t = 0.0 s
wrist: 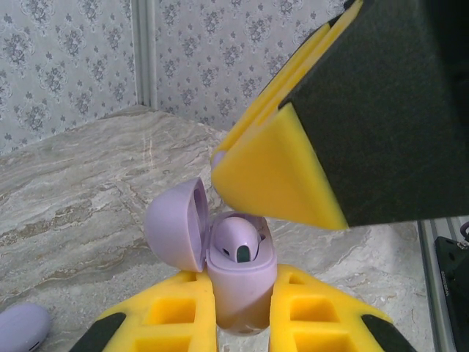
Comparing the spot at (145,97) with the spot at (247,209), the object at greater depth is the spot at (145,97).
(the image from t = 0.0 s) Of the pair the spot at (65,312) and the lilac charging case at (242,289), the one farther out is the spot at (65,312).
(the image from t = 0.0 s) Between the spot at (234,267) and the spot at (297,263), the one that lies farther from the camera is the spot at (297,263).
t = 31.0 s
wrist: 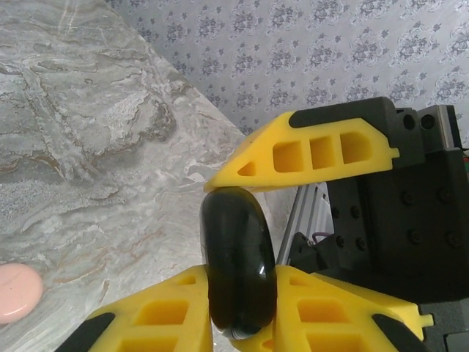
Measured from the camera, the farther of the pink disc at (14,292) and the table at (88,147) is the table.
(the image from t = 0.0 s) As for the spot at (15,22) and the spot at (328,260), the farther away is the spot at (15,22).
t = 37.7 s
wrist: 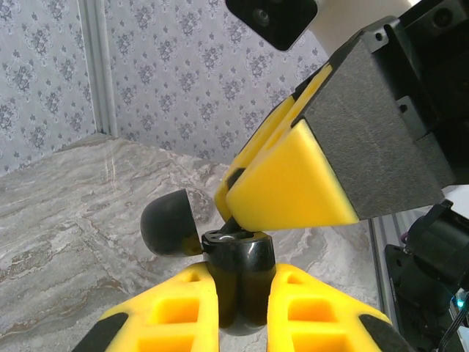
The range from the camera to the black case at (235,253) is 3 inches.
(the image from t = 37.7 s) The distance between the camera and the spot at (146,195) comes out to 22 inches.
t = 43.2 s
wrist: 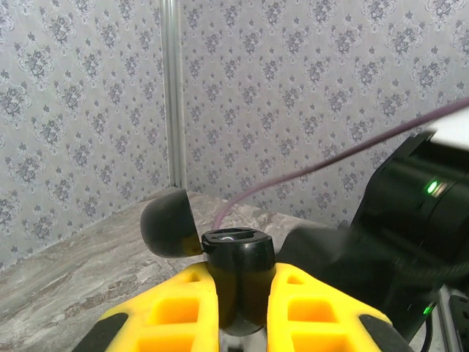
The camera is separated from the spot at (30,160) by 22 inches.
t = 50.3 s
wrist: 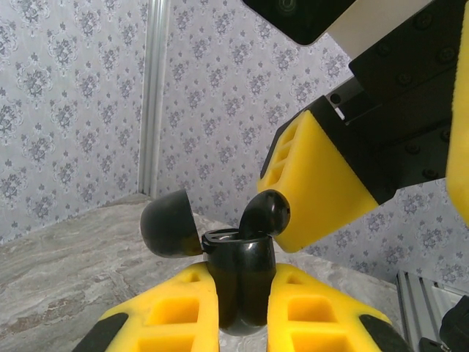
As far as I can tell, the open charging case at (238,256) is 3 inches from the camera.
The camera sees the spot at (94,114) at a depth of 27 inches.
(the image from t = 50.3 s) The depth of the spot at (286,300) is 3 inches.
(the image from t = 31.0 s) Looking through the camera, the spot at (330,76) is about 24 inches away.
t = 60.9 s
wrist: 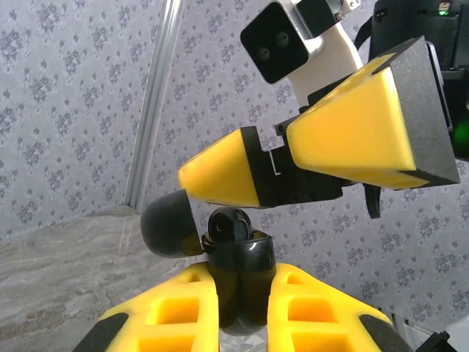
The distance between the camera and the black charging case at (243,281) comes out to 3 inches.
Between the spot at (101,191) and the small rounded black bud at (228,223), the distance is 31 inches.
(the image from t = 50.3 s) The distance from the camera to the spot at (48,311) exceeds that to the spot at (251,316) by 13 inches.
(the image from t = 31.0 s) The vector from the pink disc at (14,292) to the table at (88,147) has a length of 8 inches.
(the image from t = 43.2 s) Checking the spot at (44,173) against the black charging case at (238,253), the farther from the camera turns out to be the spot at (44,173).
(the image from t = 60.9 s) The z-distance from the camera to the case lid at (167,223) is 4 inches.
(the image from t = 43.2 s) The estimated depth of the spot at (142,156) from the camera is 32 inches.
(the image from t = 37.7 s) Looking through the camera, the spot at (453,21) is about 3 inches away.
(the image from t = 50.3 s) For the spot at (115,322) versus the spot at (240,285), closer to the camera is the spot at (115,322).
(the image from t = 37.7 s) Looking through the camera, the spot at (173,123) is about 30 inches away.
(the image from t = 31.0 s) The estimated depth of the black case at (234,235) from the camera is 3 inches.
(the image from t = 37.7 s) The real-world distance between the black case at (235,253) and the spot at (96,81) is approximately 32 inches.
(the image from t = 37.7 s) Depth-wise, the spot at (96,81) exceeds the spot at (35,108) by 5 inches.
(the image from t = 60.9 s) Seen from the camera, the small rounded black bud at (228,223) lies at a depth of 4 inches.
